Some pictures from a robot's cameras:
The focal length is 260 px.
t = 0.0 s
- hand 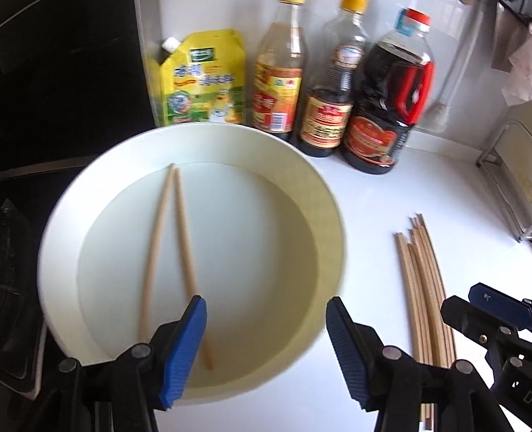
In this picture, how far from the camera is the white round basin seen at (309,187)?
27.4 centimetres
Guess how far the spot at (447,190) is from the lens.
39.4 centimetres
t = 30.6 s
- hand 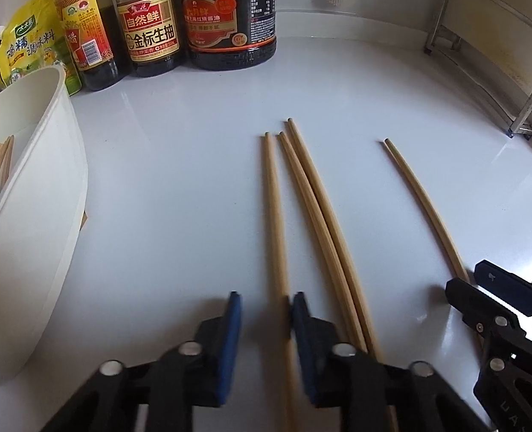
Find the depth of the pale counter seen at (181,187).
16.4 centimetres
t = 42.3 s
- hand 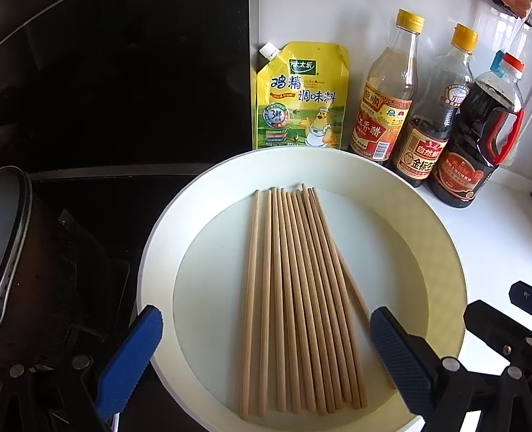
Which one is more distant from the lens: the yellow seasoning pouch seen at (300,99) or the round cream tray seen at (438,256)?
the yellow seasoning pouch
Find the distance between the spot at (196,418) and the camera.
12.3 centimetres
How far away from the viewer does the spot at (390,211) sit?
28.3 centimetres
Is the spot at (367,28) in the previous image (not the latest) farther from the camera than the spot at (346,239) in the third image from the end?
yes
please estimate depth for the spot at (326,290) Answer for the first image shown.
22.0 centimetres
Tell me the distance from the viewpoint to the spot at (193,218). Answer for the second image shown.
15.2 centimetres
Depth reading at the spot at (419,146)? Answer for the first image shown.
45.4 centimetres
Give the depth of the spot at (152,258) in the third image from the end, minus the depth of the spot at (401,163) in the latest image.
-10.1 centimetres
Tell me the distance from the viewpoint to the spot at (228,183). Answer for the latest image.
28.0 centimetres
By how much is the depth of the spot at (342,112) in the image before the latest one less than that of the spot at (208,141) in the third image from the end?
10.2 centimetres
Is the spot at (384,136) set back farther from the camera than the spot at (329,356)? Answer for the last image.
yes
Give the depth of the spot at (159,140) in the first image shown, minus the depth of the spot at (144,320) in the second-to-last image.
17.2 centimetres
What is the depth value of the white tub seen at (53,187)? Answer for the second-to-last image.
10.1 centimetres
